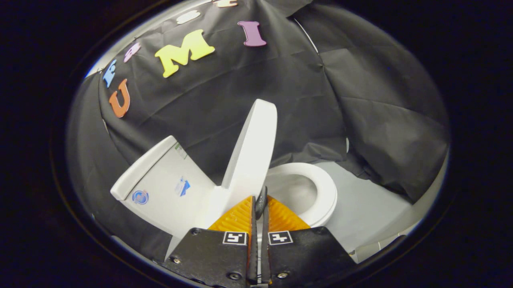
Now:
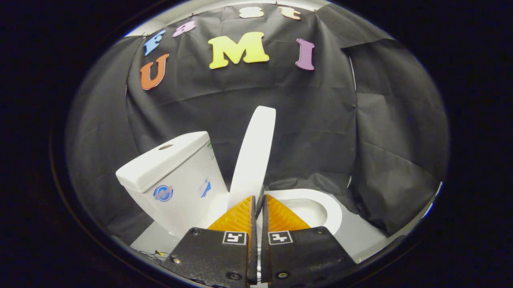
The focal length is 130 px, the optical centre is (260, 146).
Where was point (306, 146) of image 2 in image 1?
[287, 119]
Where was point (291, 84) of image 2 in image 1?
[248, 63]
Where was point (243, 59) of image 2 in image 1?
[190, 58]
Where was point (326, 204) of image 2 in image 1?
[316, 177]
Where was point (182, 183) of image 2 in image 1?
[155, 186]
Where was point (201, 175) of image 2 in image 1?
[175, 175]
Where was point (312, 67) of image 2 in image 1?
[263, 42]
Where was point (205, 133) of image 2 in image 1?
[170, 136]
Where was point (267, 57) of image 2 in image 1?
[212, 48]
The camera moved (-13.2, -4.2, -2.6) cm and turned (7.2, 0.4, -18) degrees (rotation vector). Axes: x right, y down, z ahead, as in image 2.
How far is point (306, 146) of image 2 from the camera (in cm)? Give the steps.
Same point in image 1: (287, 119)
Lens distortion: small
Corrected for the turn = (287, 119) rotated by (-7.2, -0.4, 18) degrees = (290, 145)
Parallax in x = 290 − 306 = -16 px
Pixels from centre = 290 − 260 = 30 px
Depth = (focal length × move right − pixels from centre × move ahead) / parallax = (130 × (-13.2) − 30 × (-2.6)) / (-16) = (-1716 − (-78)) / (-16) = -1638 / (-16) = 102.4 cm
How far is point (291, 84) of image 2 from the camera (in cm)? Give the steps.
Same point in image 1: (248, 63)
Lens distortion: too large to triangulate
Depth by eye ≈ 76.3 cm
